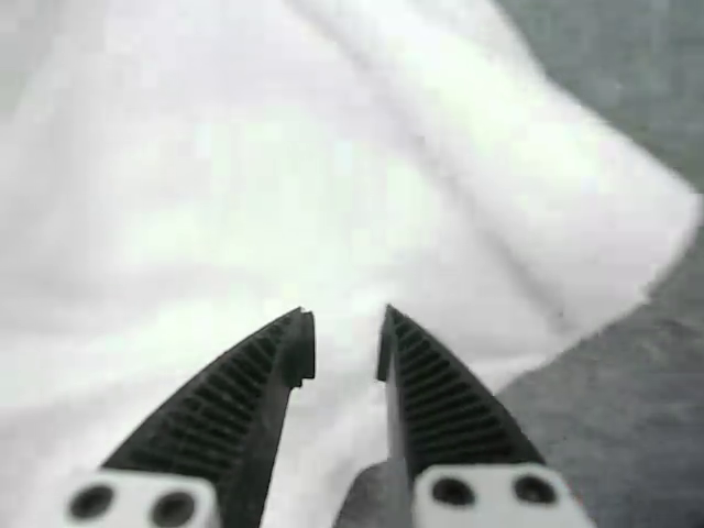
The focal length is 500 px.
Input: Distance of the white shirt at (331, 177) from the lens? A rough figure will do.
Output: 7 in
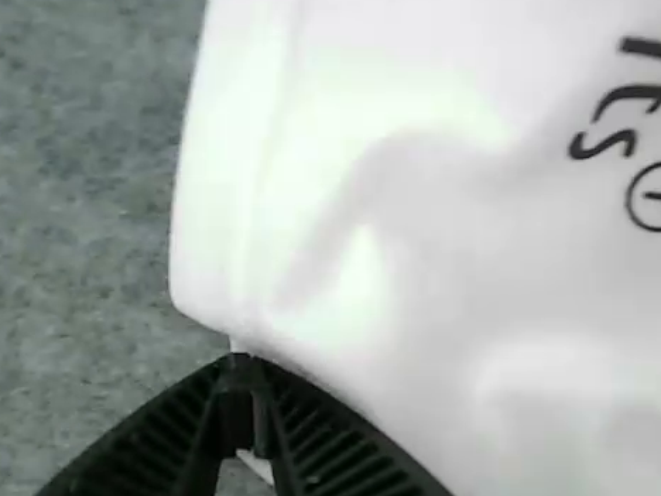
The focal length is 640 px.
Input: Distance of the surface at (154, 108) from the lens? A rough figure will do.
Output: 5 in
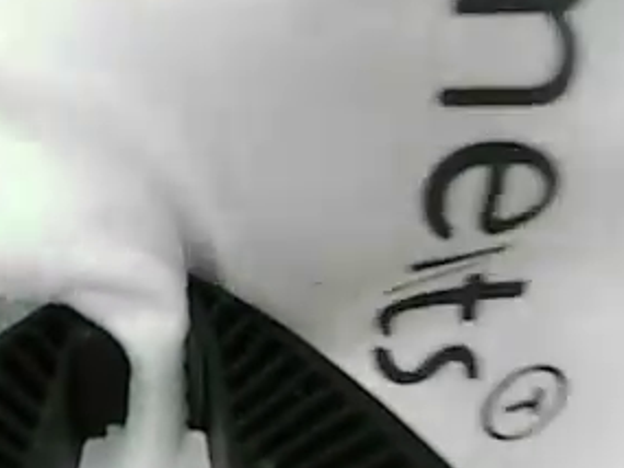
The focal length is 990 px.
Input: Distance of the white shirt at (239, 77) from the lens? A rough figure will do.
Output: 4 in
